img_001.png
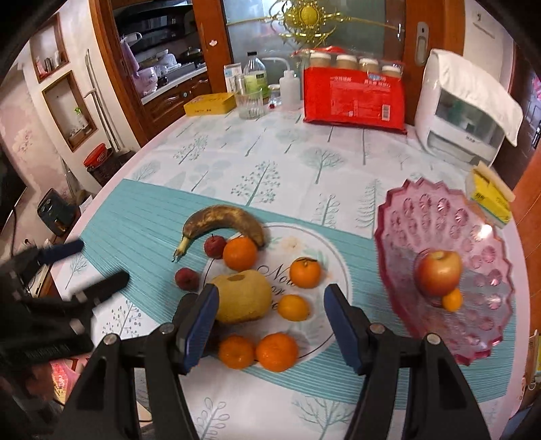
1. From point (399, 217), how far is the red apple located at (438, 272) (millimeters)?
99 millimeters.
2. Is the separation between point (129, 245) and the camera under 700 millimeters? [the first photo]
Yes.
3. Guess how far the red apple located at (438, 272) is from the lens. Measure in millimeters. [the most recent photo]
183 millimeters.
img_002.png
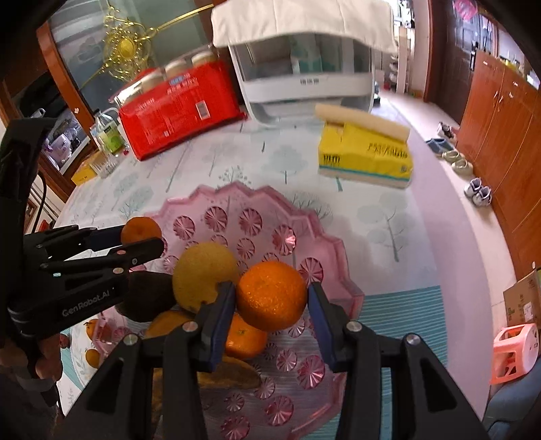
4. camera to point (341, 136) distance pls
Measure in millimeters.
251 millimeters.
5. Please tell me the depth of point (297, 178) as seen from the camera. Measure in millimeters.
297 millimeters.
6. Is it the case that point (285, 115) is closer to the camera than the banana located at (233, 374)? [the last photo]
No.
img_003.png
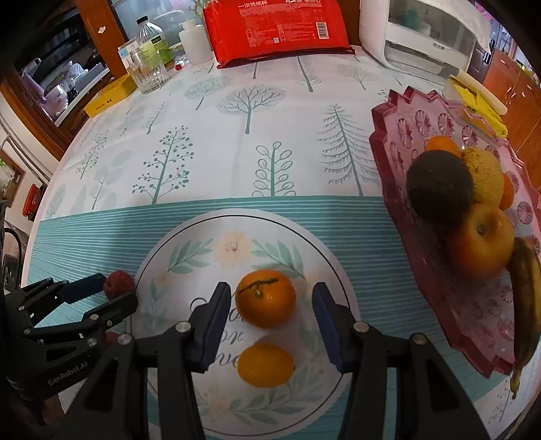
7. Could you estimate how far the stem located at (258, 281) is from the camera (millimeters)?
122 millimeters.
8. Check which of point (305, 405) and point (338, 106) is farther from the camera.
Point (338, 106).
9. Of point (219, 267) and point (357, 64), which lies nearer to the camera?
Point (219, 267).
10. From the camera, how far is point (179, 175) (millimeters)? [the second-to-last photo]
366 millimeters.
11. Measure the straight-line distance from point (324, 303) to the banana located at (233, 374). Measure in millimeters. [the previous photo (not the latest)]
100 millimeters.
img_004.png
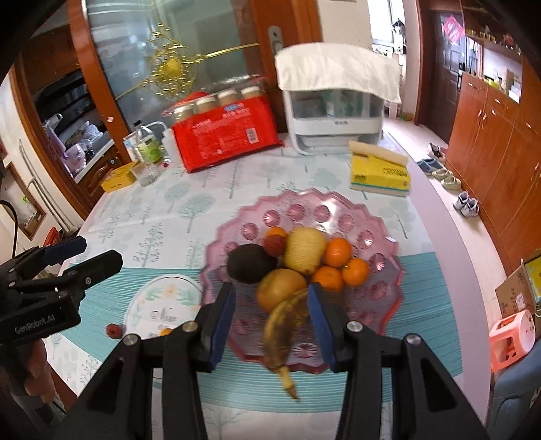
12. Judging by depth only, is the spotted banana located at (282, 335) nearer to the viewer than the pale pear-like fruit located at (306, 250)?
Yes.
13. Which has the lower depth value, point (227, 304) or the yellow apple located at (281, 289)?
Point (227, 304).
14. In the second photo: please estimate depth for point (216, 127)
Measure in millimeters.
443 millimeters.
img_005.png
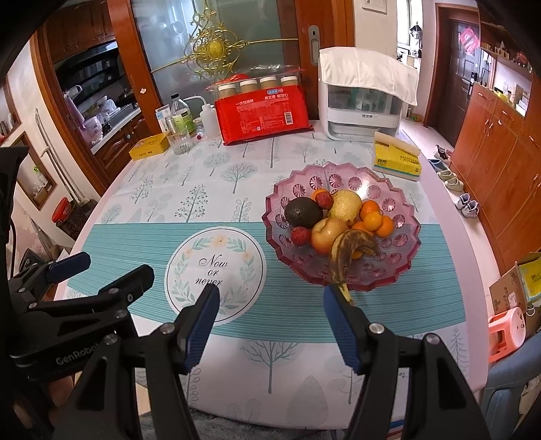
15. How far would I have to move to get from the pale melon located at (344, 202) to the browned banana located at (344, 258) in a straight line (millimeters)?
129 millimeters.
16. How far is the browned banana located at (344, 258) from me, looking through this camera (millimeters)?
250 millimeters.
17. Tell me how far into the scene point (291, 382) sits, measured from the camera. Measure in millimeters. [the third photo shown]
122 millimeters.
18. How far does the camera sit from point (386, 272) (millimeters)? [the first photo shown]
183 millimeters.
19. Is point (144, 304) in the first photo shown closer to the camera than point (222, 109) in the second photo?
Yes.
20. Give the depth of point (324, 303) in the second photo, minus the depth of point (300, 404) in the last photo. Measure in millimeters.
-124 millimeters.
